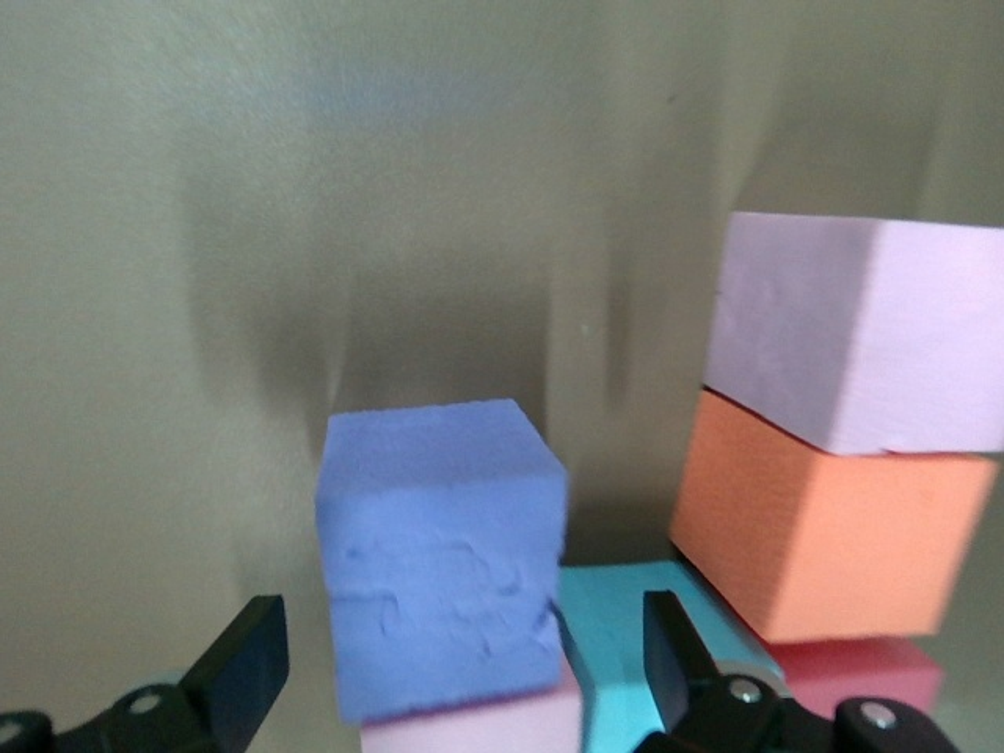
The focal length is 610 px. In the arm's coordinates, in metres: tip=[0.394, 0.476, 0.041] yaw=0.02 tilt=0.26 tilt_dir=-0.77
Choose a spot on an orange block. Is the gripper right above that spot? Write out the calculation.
Orange block: at (821, 545)
Spot straight below the gripper: (465, 599)
Gap right in the image ≈ 0.101 m
Gap up in the image ≈ 0.008 m
Image right, in the arm's axes = (cos(yaw), sin(yaw)) = (cos(0.02), sin(0.02)) = (1.000, 0.020)
Image up, in the arm's axes = (-sin(yaw), cos(yaw)) = (-0.020, 1.000)
Move = gap right × image right + gap up × image up = 0.101 × (1.000, 0.020) + 0.008 × (-0.020, 1.000) = (0.101, 0.010) m
New position = tip + move = (0.394, 0.476) + (0.101, 0.010) = (0.495, 0.486) m
Length of the move = √(0.101² + 0.010²) = 0.101 m
Lined up (within 0.02 m)? 0.101 ≥ 0.02, so no
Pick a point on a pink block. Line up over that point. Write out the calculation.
Pink block: at (827, 673)
Spot straight below the gripper: (465, 599)
Gap right in the image ≈ 0.108 m
Gap up in the image ≈ -0.035 m
Image right, in the arm's axes = (cos(yaw), sin(yaw)) = (cos(0.02), sin(0.02)) = (1.000, 0.020)
Image up, in the arm's axes = (-sin(yaw), cos(yaw)) = (-0.020, 1.000)
Move = gap right × image right + gap up × image up = 0.108 × (1.000, 0.020) + (-0.035) × (-0.020, 1.000) = (0.109, -0.033) m
New position = tip + move = (0.394, 0.476) + (0.109, -0.033) = (0.503, 0.443) m
Length of the move = √(0.109² + (-0.033)²) = 0.114 m
Already lined up (within 0.02 m)? 0.114 ≥ 0.02, so no
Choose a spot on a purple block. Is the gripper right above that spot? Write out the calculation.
Purple block: at (858, 328)
Spot straight below the gripper: (465, 599)
Gap right in the image ≈ 0.100 m
Gap up in the image ≈ 0.071 m
Image right, in the arm's axes = (cos(yaw), sin(yaw)) = (cos(0.02), sin(0.02)) = (1.000, 0.020)
Image up, in the arm's axes = (-sin(yaw), cos(yaw)) = (-0.020, 1.000)
Move = gap right × image right + gap up × image up = 0.100 × (1.000, 0.020) + 0.071 × (-0.020, 1.000) = (0.099, 0.073) m
New position = tip + move = (0.394, 0.476) + (0.099, 0.073) = (0.493, 0.549) m
Length of the move = √(0.099² + 0.073²) = 0.123 m
Lined up (within 0.02 m)? 0.123 ≥ 0.02, so no
